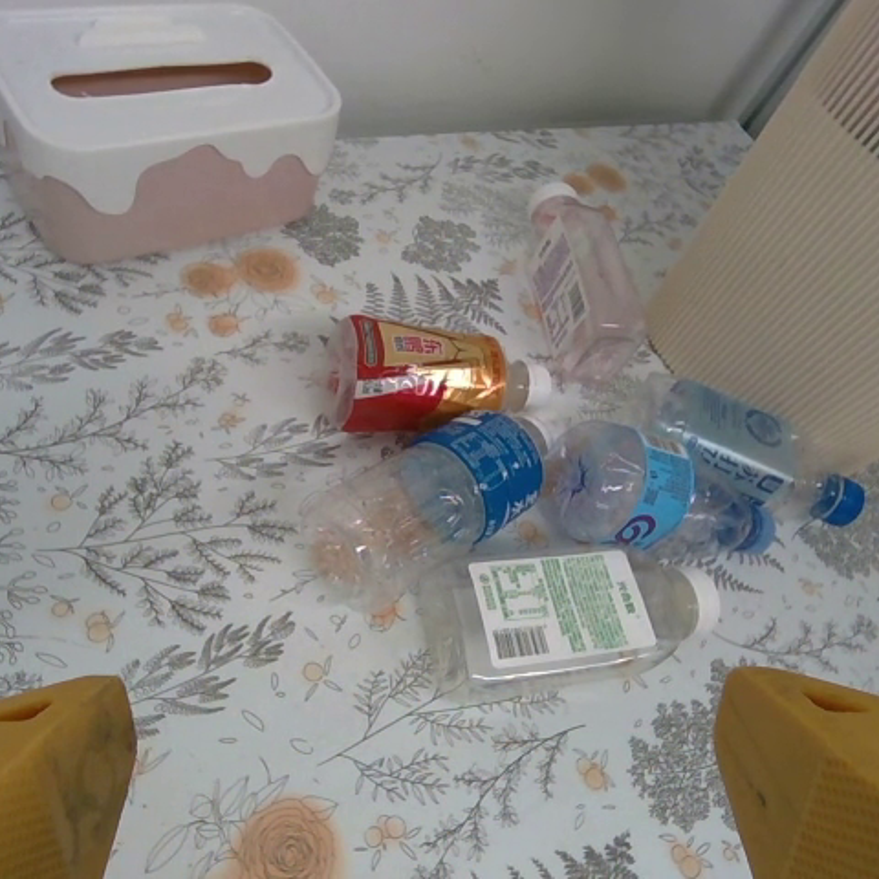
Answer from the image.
[request] Does the end effector need a leftward or rightward shift to align with the white slotted box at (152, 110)?
[reply] left
[request] If the jaws kept going straight ahead, would they pass within 4 centimeters of the copper-brown bottle at (423, 372)? Yes or no?
[reply] no
[request] Determine the left-right offset of the crumpled blue-labelled bottle at (434, 495) from the fingertips. In centimeters, please. Number only. Count right as positive.
[reply] 0.8
[request] i need the depth for the crumpled blue-labelled bottle at (434, 495)
In centimeters, please. Number only.
[reply] 35.1
[request] To grab the blue-capped bottle at (755, 456), do I steer left or right?
[reply] right
[request] Along the gripper's axis, how far is the blue-capped bottle at (755, 456) ahead of the jaws (centimeters)? Number only.
[reply] 32.7
